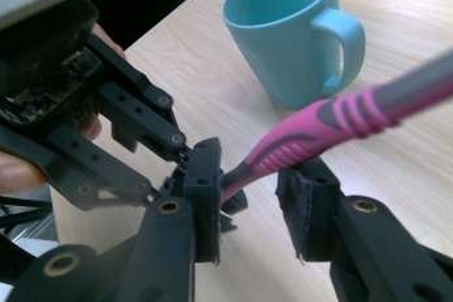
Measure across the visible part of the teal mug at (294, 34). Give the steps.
Physical size ≈ 8.1 cm
Opposite edges: (248, 64), (338, 7)
Size in the image = √((338 − 248)² + (64 − 7)²) = 107 px
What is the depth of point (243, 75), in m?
0.326
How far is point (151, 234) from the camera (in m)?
0.060
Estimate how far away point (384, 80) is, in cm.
24.6
